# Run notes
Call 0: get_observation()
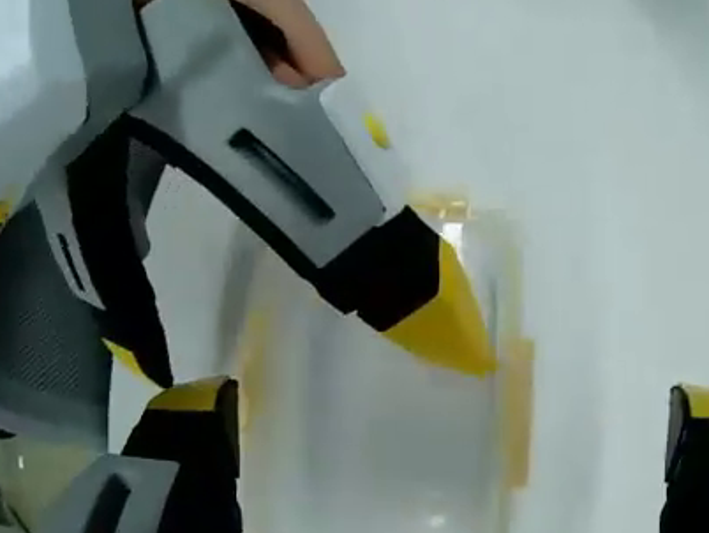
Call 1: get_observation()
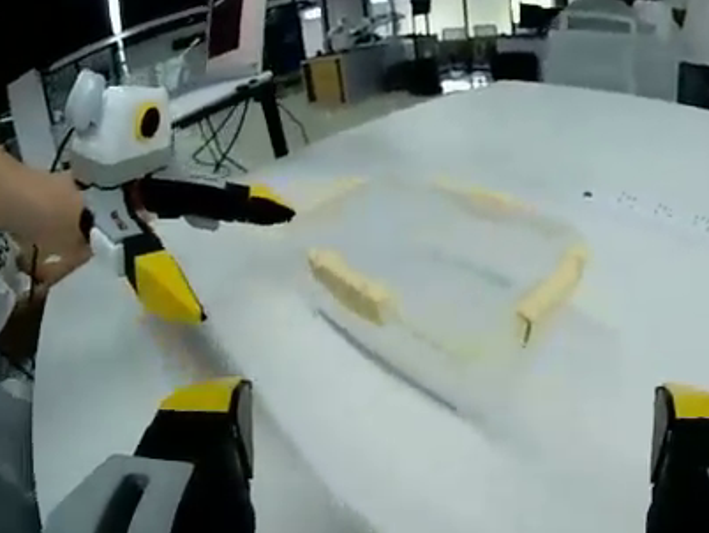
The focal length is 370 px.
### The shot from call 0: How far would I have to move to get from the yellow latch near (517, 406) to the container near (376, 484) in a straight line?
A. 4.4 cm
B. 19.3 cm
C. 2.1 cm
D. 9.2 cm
D

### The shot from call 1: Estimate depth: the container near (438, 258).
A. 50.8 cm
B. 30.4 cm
B

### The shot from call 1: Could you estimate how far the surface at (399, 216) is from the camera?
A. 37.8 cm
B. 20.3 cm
A

